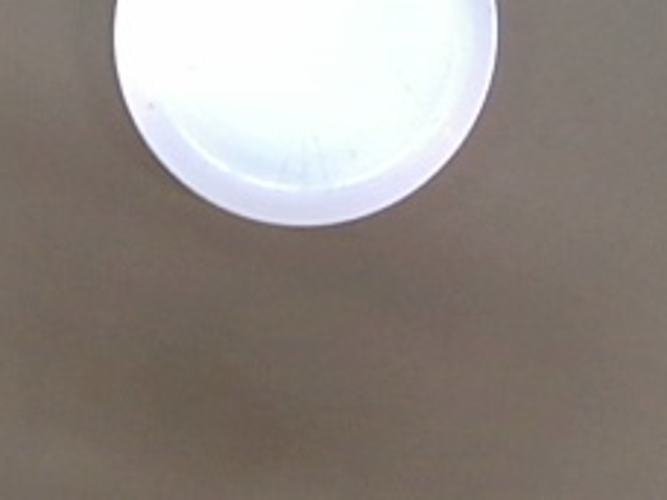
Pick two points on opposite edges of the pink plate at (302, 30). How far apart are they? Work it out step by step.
Actual size ≈ 18.6 cm
Edges: (115, 33), (498, 33)
Apparent size = 498 - 115 = 383 px
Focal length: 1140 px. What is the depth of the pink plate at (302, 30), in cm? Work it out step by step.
Distance from the camera = focal length · actual size / apparent size = 1140 · 18.6 / 383 = 55.4 cm
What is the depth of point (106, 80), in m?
0.574
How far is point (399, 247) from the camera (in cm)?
59.1
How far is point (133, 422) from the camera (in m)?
0.621
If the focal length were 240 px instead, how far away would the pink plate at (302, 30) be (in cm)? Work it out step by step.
Distance from the camera = focal length · actual size / apparent size = 240 · 18.6 / 383 = 11.7 cm
